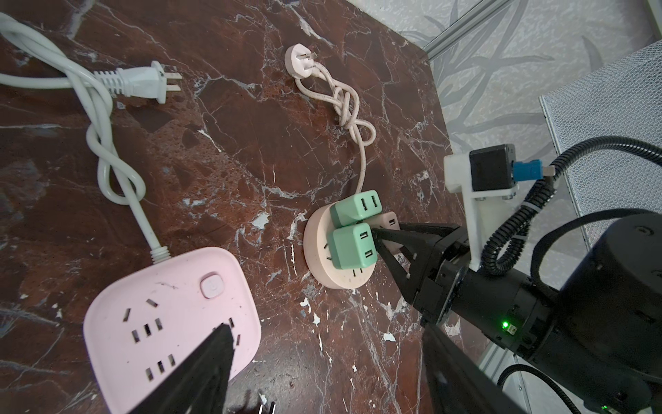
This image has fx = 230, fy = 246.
depth from camera for the white plug at <143, 80>
Reply in plain English. About 18.5 centimetres.
Estimate the sideways and vertical offset of the white plug at <143, 80> from the gripper's line of sight. Reply in plain English. 14.6 centimetres left and 8.9 centimetres up, then it's aligned.
